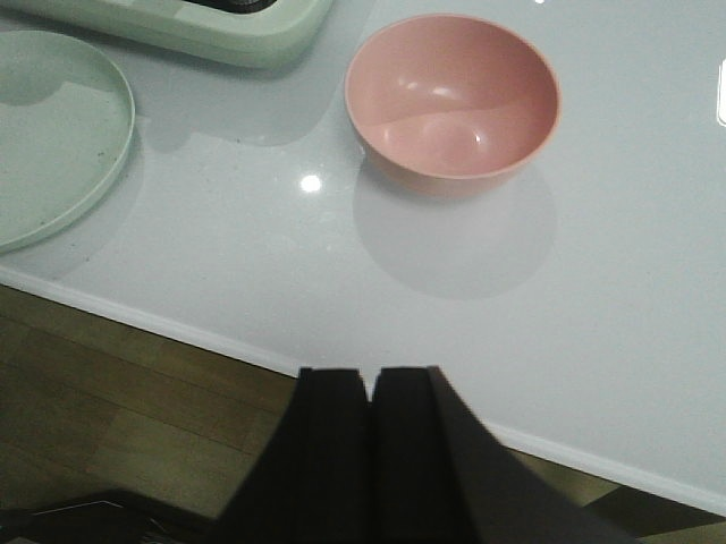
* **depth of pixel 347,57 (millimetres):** 444
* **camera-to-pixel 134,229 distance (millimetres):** 366
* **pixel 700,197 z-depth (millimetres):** 393
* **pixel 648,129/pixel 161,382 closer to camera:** pixel 648,129
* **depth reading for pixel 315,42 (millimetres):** 449
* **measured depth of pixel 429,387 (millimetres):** 104
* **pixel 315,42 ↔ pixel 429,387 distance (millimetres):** 400
